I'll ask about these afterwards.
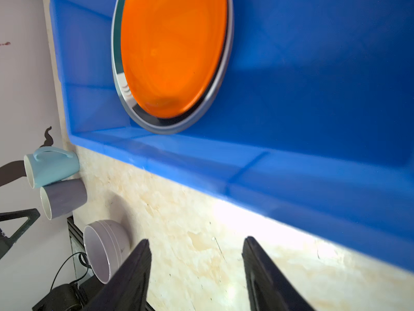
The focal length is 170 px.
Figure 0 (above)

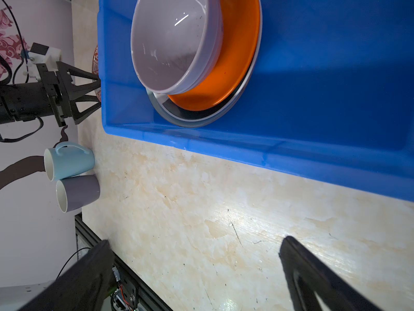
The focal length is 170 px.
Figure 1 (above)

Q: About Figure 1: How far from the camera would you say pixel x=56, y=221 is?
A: About 62.1cm
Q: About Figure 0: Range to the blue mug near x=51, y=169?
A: About 42.6cm
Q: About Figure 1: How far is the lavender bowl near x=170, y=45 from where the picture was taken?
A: About 21.5cm
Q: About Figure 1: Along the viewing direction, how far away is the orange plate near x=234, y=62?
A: About 19.1cm
